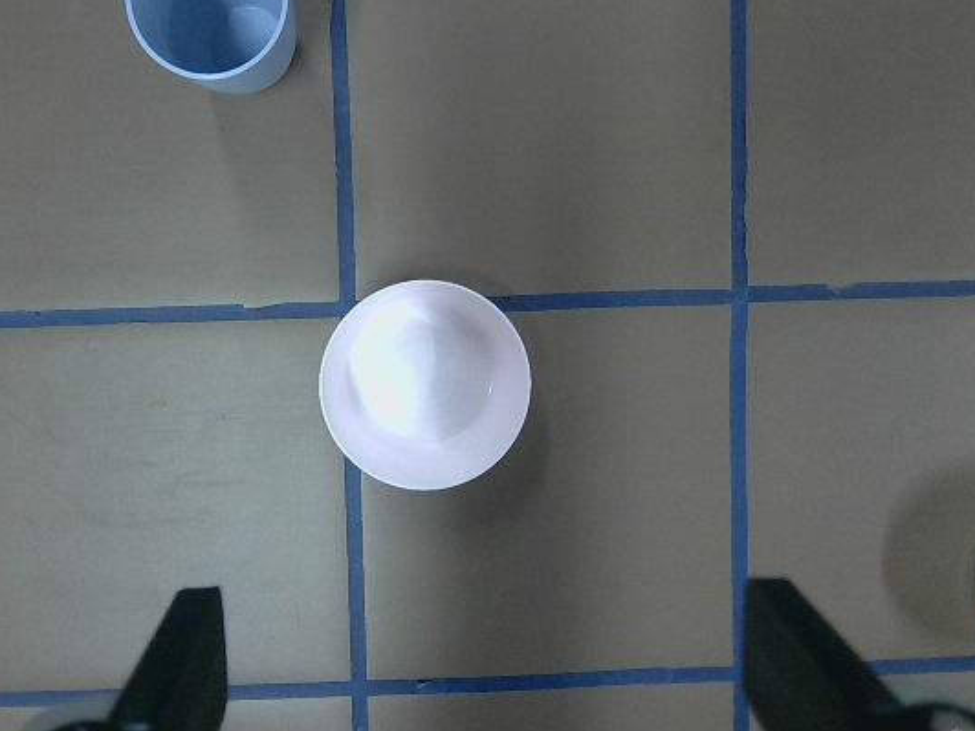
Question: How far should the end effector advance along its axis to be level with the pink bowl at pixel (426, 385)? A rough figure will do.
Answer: 0.36 m

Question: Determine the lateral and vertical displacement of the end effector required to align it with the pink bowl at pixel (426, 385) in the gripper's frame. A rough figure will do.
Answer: left by 0.01 m, down by 0.04 m

